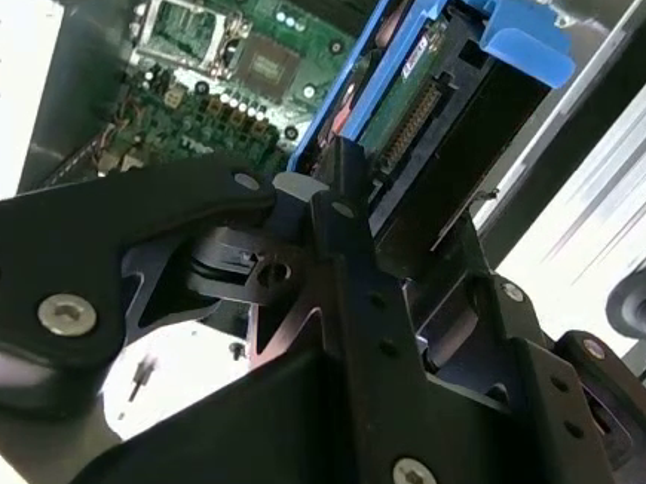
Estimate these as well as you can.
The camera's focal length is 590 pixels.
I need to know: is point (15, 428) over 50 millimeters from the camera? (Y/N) Y
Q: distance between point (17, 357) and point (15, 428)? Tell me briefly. Roughly 9 millimeters.
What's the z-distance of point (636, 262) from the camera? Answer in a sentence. It's roughly 517 millimeters from the lens.
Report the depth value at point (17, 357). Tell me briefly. Looks like 63 millimeters.
